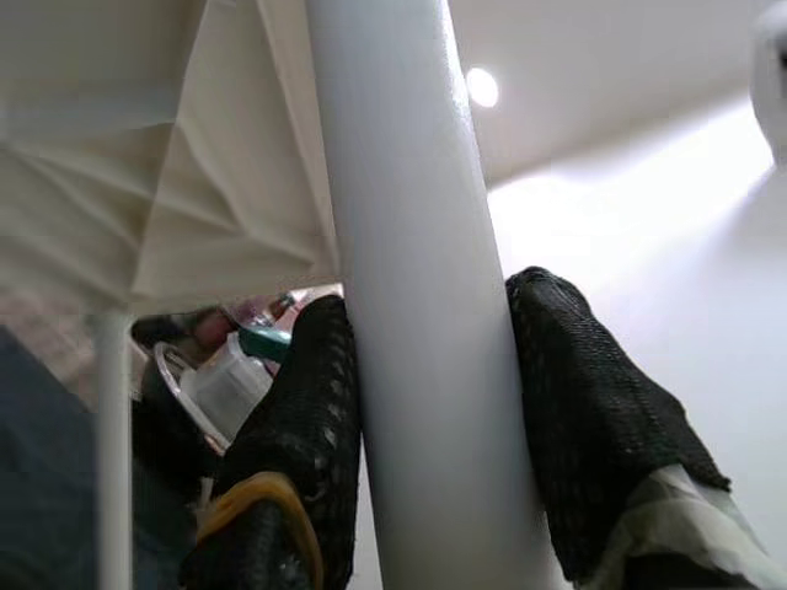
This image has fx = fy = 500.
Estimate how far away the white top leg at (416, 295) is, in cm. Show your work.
Real size ~ 2.7 cm
Opposite edges: (348, 305), (504, 284)
Size in the image = sqrt((504 - 348)**2 + (305 - 284)**2) = 157 px
Distance = focal length * real size / size in the image = 500 * 2.7 / 157 = 8.6 cm
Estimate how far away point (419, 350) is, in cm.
7.8
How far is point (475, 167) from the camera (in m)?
0.091
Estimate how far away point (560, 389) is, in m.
0.066
